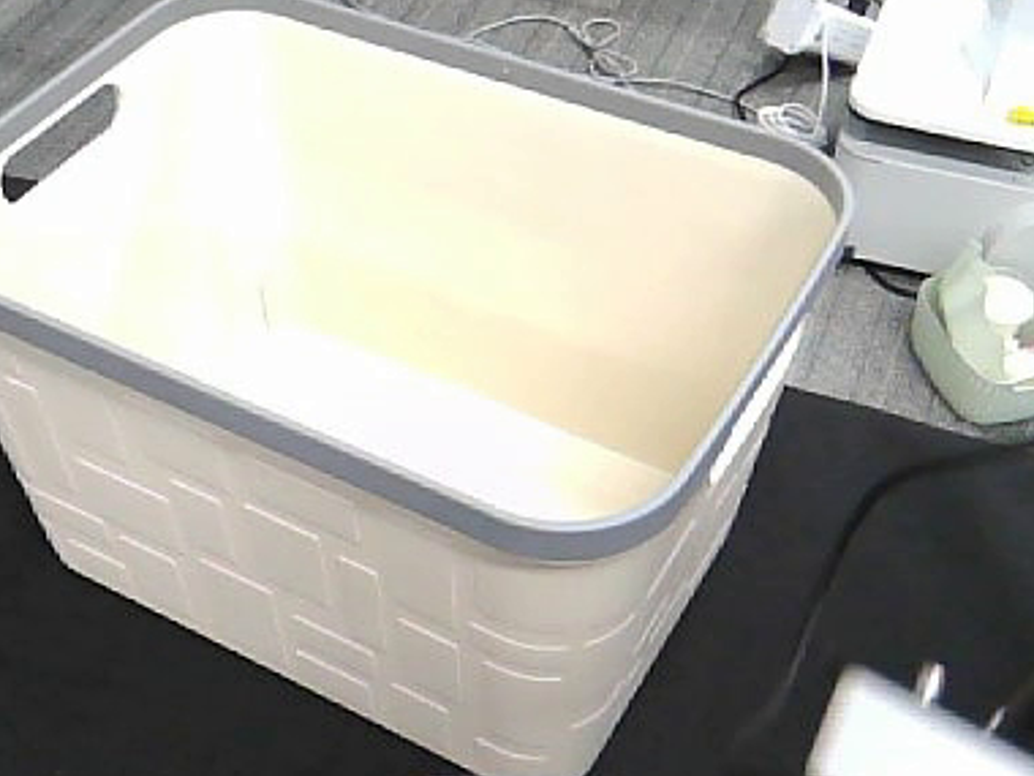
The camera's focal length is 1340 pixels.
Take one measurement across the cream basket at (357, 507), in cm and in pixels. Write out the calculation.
Real size: about 31.5 cm
Edges: (204, 636), (445, 38)
Apparent size = sqrt((445 - 204)^2 + (636 - 38)^2) = 645 px
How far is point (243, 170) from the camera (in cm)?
75.5
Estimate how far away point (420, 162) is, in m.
0.699
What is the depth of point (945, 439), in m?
0.751
